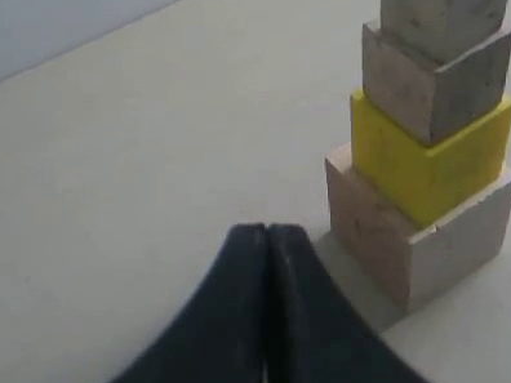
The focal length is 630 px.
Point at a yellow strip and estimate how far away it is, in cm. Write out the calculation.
Location: (425, 179)
Opposite edges: (354, 156), (502, 162)
Size in pixels = sqrt((502 - 354)^2 + (162 - 156)^2) = 148 px
Physical size: about 8.1 cm
Depth = focal length * physical size / size in pixels = 630 * 8.1 / 148 = 34.5 cm
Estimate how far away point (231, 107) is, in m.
0.548
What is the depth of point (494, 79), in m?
0.299
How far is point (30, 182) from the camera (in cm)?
51.5
